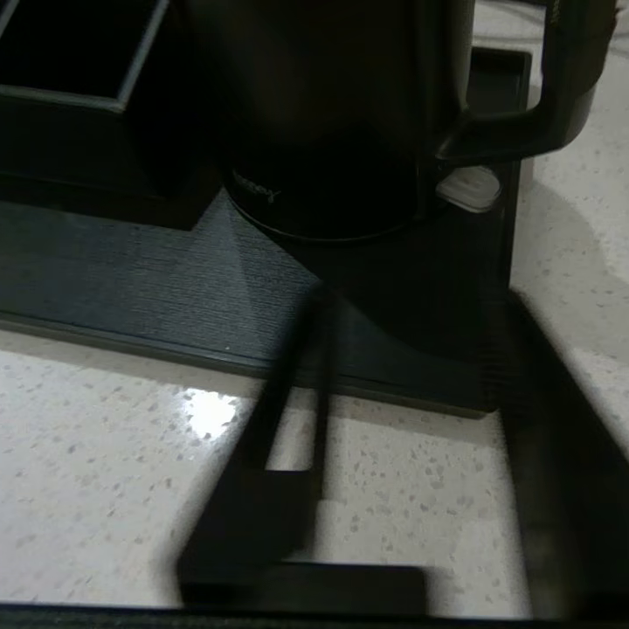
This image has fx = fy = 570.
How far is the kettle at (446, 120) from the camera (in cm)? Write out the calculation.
Physical span ≈ 15.1 cm
Opposite edges: (211, 120), (584, 120)
Apparent span = 584 - 211 = 373 px
Depth = focal length * physical span / apparent span = 570 * 15.1 / 373 = 23.1 cm
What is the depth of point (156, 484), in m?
0.22
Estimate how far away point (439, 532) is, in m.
0.21
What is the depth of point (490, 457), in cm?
22.6
